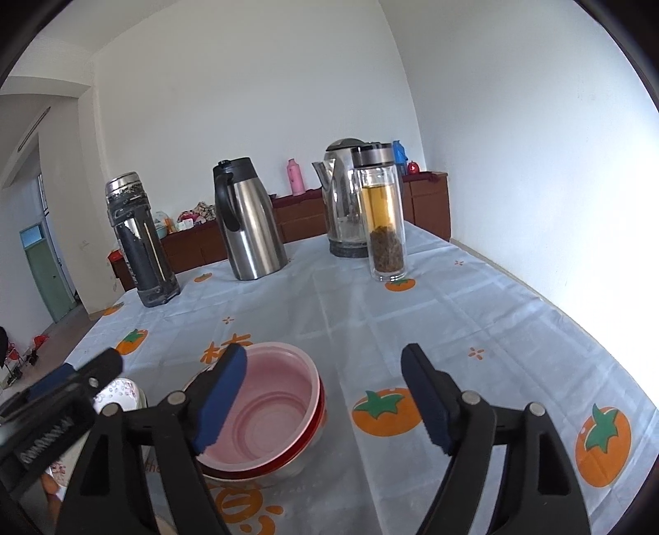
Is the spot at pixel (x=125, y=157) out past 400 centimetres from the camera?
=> no
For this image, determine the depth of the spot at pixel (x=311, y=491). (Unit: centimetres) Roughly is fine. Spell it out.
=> fourteen centimetres
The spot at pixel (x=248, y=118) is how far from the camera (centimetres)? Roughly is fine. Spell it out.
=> two hundred four centimetres
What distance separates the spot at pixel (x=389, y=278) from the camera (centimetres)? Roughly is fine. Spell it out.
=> forty centimetres
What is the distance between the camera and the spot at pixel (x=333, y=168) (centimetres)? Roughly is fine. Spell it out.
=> forty-seven centimetres
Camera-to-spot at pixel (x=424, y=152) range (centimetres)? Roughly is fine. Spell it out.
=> two hundred twenty-nine centimetres
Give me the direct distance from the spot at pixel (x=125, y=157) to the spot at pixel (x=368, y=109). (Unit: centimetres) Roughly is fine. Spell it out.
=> two hundred seventy-five centimetres
